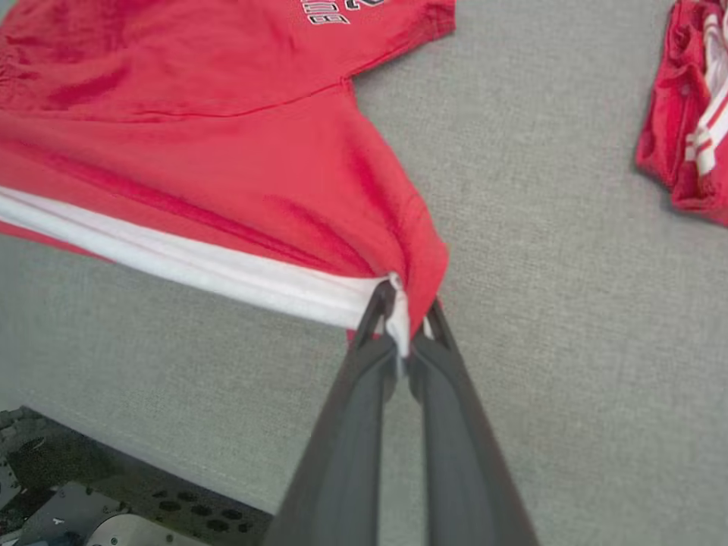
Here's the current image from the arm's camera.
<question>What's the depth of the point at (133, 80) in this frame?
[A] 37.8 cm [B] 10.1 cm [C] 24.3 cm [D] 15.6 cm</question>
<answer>C</answer>
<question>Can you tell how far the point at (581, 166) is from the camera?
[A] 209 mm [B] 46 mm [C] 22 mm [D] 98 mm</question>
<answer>A</answer>
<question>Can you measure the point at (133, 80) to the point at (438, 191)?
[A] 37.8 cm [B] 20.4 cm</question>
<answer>B</answer>
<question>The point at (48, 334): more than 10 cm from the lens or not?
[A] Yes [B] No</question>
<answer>A</answer>
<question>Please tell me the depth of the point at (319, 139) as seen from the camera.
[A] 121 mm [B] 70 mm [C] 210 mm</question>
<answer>C</answer>
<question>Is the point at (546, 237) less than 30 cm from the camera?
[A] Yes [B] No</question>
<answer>A</answer>
